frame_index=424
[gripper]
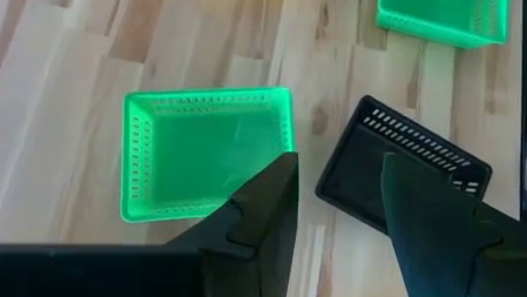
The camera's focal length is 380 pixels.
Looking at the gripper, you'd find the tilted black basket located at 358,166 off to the right in this shot.
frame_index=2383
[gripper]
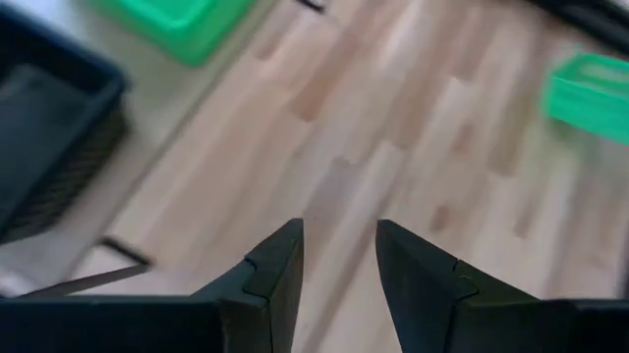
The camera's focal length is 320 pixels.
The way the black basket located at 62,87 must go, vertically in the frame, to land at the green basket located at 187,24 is up.
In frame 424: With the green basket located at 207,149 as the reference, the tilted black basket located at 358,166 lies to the right in the picture.
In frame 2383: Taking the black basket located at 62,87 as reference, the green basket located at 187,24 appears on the right side in the photo.
